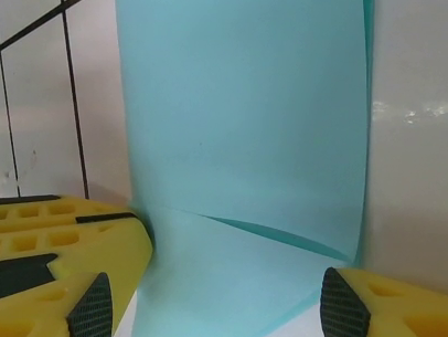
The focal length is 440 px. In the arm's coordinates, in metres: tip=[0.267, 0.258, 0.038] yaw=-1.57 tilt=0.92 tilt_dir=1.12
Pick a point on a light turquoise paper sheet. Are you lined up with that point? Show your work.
Light turquoise paper sheet: at (243, 6)
Spot straight below the gripper: (297, 259)
Gap right in the image ≈ -0.016 m
Gap up in the image ≈ 0.065 m
Image right, in the arm's axes = (cos(yaw), sin(yaw)) = (cos(-1.57), sin(-1.57)) = (0.001, -1.000)
Image up, in the arm's axes = (-sin(yaw), cos(yaw)) = (1.000, 0.001)
Move = gap right · image right + gap up · image up = -0.016 · (0.001, -1.000) + 0.065 · (1.000, 0.001) = (0.065, 0.016) m
New position = tip + move = (0.267, 0.258) + (0.065, 0.016) = (0.332, 0.274) m
Length of the move = √(0.065² + 0.016²) = 0.067 m
Lined up (within 0.02 m)? 0.067 ≥ 0.02, so no
